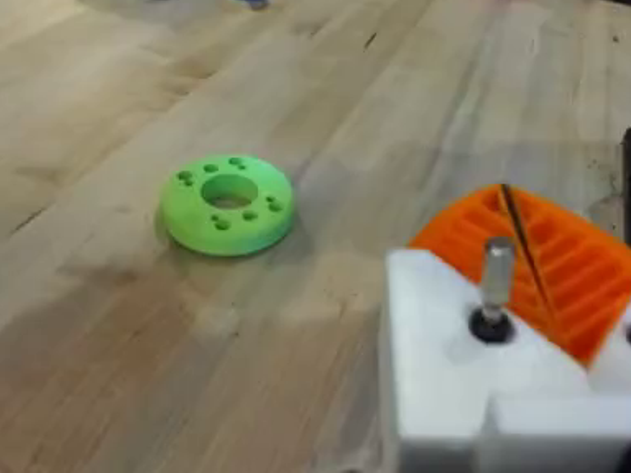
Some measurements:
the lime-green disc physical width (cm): 8.4
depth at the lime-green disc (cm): 41.4
